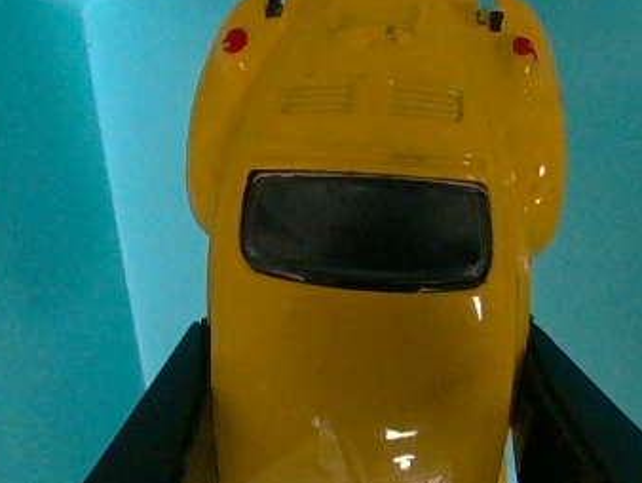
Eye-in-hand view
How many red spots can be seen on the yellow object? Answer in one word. Two
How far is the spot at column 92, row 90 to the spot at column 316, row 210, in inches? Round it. Approx. 8 in.
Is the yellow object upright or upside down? It is upright, with its roof facing the camera.
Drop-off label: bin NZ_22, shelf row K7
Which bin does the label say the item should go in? The item should go in bin NZ_22.
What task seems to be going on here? A gripper seems to be grasping a yellow toy car to pick it up or put it down.
